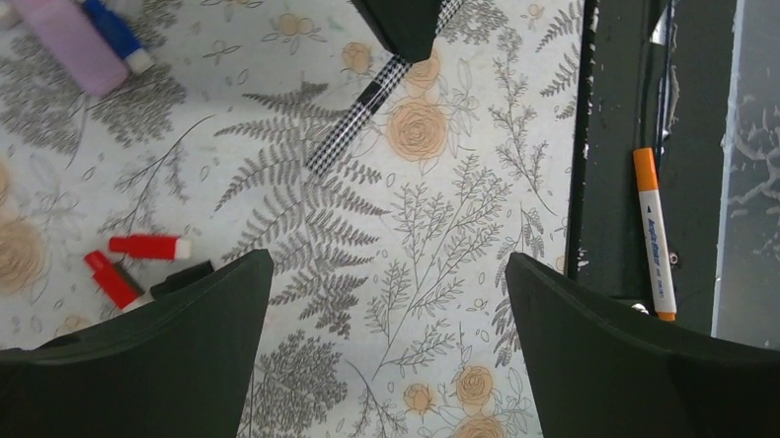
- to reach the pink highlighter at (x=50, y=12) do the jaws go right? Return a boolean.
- false
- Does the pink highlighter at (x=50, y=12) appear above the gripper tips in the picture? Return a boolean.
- true
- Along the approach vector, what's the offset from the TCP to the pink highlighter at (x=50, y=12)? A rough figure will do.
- 0.13 metres
